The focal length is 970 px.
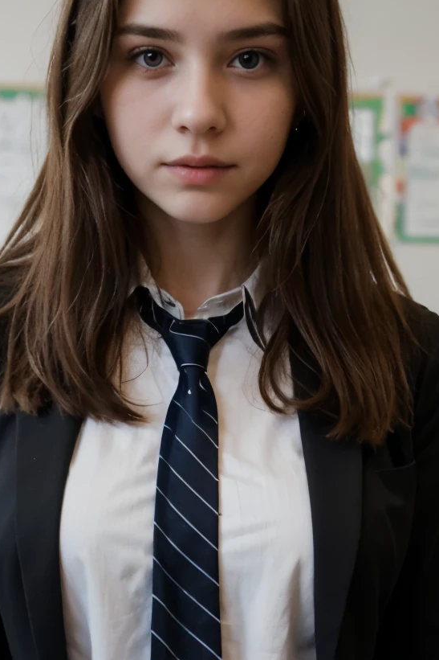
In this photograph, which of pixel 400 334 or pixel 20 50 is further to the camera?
pixel 20 50

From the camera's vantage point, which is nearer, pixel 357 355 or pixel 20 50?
pixel 357 355

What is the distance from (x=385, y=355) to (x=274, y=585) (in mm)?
250

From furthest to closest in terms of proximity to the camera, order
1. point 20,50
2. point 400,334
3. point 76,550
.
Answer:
point 20,50, point 400,334, point 76,550

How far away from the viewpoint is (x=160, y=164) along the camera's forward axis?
863mm

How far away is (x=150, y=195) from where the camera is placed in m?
0.88

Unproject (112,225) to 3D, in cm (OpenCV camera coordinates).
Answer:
(-10, -10, 95)

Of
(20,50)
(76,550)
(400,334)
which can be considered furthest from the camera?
(20,50)

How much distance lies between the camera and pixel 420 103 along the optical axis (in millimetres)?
5433

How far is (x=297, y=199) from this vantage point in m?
0.95

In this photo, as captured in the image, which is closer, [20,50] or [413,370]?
[413,370]

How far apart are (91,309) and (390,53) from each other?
15.8 ft

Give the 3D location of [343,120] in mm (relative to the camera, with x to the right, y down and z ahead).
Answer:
(116, -196, 928)

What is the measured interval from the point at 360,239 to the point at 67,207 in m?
0.29

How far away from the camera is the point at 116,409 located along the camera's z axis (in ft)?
2.95

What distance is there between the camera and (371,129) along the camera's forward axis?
545 centimetres

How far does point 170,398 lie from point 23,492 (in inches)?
6.8

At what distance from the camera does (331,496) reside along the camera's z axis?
0.86 metres

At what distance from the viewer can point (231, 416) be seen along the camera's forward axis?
93 cm

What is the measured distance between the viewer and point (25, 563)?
826mm

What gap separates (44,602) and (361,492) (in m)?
0.30

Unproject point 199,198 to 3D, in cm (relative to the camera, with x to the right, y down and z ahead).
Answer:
(-2, -12, 86)

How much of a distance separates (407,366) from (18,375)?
38 cm
